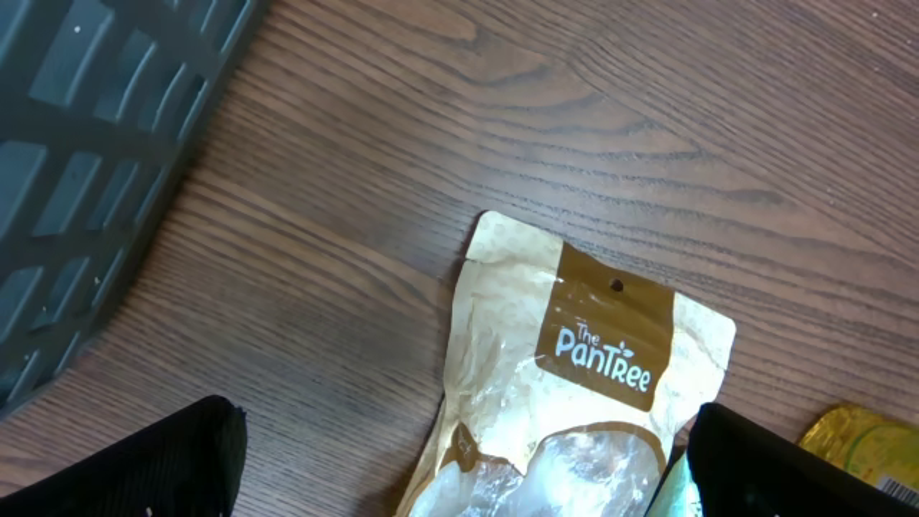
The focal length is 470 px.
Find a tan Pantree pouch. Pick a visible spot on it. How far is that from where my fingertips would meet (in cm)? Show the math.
Where the fingertips would meet: pixel (455, 424), depth ≈ 9.5 cm
Tan Pantree pouch: pixel (589, 352), depth ≈ 21.4 cm
Forward = object depth − fingertip depth = 21.4 − 9.5 = 11.9 cm
Right of the fingertips ≈ 6.0 cm
Down from the fingertips ≈ 0.9 cm
Straight-line distance = √(forward² + right² + down²) = √(11.9² + 6.0² + 0.9²) = 13.4 cm
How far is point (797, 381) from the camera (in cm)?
26.1
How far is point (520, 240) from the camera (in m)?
0.232
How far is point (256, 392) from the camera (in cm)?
23.3
